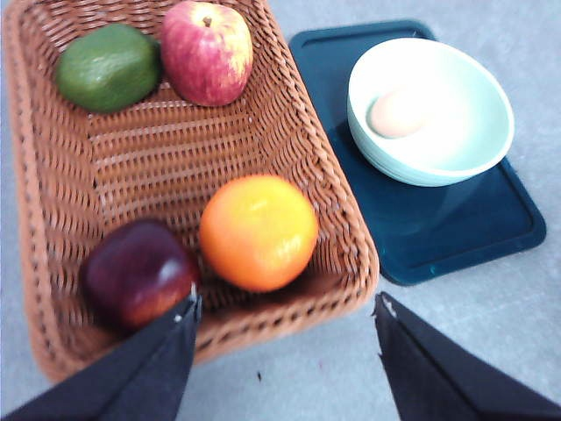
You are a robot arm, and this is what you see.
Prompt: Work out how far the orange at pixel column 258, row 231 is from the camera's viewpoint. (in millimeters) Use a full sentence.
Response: From where the picture was taken, the orange at pixel column 258, row 231 is about 238 millimeters away.

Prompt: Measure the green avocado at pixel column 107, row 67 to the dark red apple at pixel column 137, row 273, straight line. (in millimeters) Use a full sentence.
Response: The Euclidean distance from the green avocado at pixel column 107, row 67 to the dark red apple at pixel column 137, row 273 measures 158 millimeters.

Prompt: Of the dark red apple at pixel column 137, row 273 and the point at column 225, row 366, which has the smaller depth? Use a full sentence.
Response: Looking at the dark red apple at pixel column 137, row 273 and the point at column 225, row 366, what sits nearer the lens is the dark red apple at pixel column 137, row 273.

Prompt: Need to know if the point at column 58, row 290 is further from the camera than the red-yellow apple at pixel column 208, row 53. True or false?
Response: False.

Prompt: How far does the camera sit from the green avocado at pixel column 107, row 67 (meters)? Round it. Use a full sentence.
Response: The camera sees the green avocado at pixel column 107, row 67 at a depth of 0.28 meters.

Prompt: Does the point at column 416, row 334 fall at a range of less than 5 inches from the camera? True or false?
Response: True.

